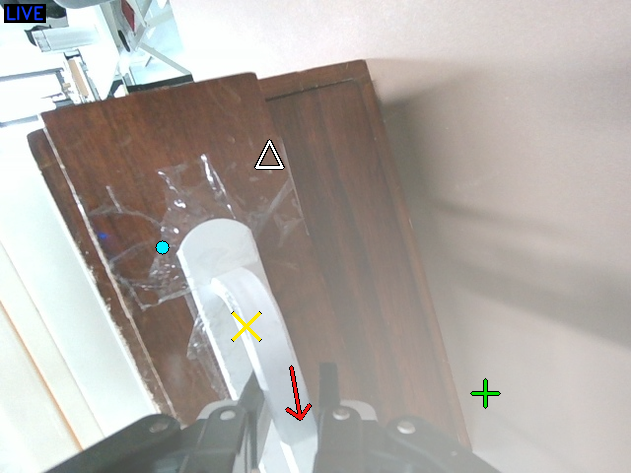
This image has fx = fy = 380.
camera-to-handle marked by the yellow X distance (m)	0.129
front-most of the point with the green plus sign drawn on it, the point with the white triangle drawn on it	point with the white triangle drawn on it
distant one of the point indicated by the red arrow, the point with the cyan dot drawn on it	point with the cyan dot drawn on it
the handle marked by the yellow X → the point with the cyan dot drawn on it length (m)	0.057
